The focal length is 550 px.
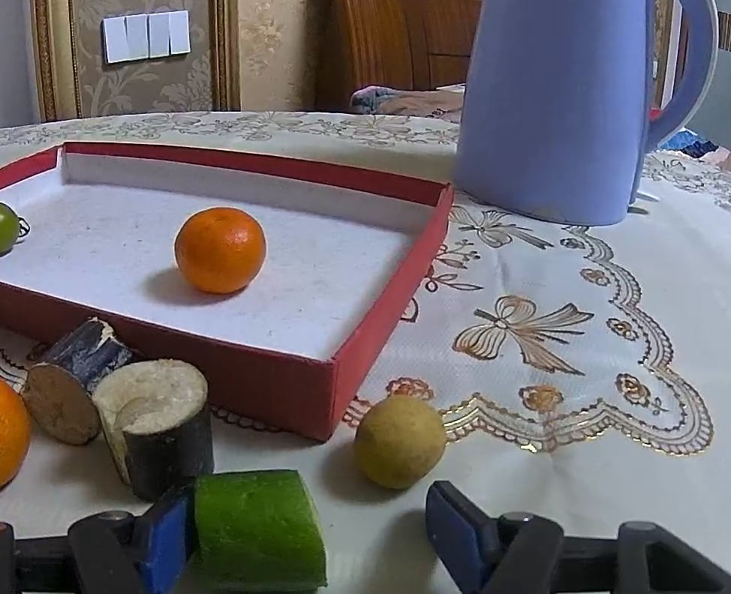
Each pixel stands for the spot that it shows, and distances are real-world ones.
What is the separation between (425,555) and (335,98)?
1.209 m

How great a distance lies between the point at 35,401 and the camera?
16.9 centimetres

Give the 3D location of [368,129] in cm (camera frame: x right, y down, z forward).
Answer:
(0.6, -18.4, 59.6)

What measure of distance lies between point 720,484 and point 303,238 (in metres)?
0.249

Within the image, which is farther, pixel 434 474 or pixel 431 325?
pixel 431 325

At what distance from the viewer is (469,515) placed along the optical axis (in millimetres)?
108

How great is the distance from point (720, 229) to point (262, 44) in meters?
1.017

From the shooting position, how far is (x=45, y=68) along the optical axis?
32.08 inches

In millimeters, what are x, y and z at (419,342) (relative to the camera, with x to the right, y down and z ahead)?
(24, 20, 244)

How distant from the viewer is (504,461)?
182 millimetres

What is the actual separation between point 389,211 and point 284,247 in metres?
0.070

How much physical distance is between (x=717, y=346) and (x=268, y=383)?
237 millimetres

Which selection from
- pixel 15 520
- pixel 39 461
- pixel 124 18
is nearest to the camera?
pixel 15 520

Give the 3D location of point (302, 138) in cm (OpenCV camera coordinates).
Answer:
(-6.0, -15.8, 53.9)

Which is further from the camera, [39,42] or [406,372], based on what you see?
[39,42]

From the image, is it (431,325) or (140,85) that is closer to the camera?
(431,325)

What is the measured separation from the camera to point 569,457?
7.21 inches

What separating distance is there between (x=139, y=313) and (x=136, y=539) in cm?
17.3

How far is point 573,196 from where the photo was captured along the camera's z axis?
38.6cm

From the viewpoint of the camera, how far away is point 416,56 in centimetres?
129.8

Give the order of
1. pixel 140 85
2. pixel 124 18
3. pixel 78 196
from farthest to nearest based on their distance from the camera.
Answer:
1. pixel 140 85
2. pixel 124 18
3. pixel 78 196

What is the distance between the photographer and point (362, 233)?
332 millimetres

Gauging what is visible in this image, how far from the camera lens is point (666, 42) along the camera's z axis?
2451 millimetres
